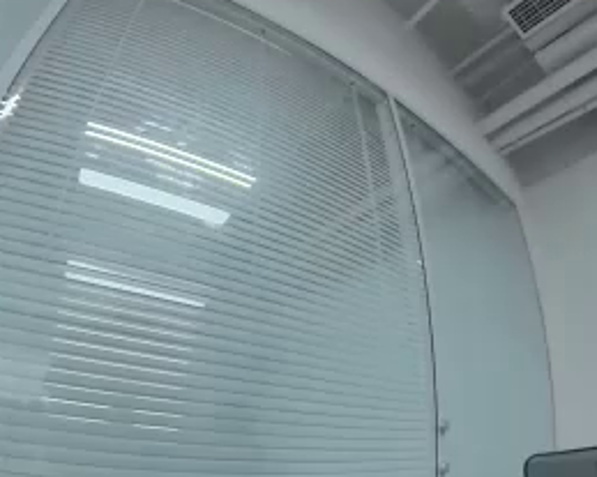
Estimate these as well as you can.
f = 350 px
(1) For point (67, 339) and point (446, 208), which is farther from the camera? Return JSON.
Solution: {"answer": "point (446, 208)"}
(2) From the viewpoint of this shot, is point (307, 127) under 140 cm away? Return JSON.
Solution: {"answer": true}
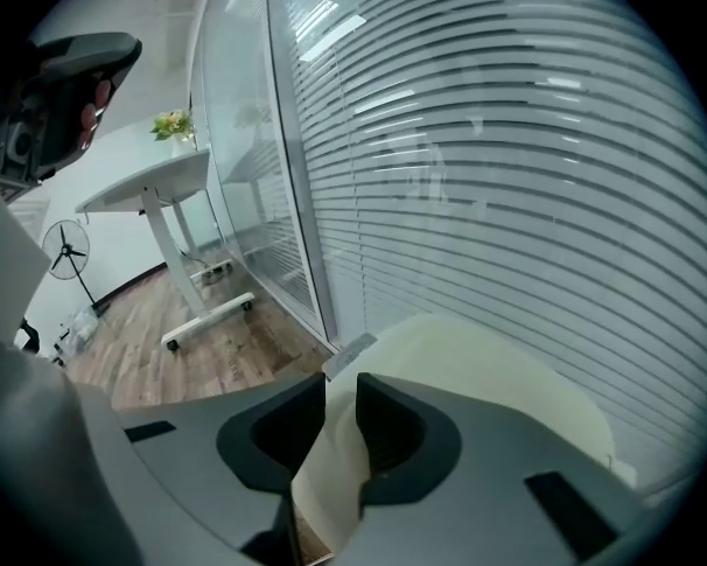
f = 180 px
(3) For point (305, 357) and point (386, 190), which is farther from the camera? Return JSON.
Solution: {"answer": "point (305, 357)"}
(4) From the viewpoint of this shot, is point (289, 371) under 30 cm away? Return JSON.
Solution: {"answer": false}
